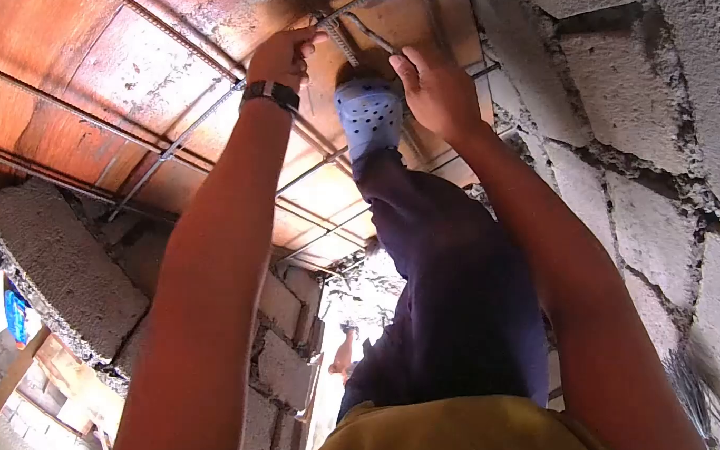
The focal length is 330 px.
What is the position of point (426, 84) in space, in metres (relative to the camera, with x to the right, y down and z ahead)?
(0.079, -0.169, 0.358)

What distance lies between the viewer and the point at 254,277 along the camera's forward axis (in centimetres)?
27.6

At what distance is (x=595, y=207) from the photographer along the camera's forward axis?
0.497 metres

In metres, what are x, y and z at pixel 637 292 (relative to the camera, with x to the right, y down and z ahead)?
(0.528, 0.121, 0.439)

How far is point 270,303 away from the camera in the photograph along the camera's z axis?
2.977 ft

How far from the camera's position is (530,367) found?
28.8cm

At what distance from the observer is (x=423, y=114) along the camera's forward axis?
379 millimetres

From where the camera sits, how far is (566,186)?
598 mm

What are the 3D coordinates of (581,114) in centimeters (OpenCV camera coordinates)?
(32.8, -17.0, 38.3)

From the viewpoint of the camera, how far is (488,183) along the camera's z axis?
337mm

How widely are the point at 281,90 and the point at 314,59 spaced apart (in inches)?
8.88

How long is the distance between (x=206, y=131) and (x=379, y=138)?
0.332m

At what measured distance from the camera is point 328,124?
2.129 ft

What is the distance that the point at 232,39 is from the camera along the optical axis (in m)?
0.405

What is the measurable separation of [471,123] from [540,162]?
43.8 centimetres
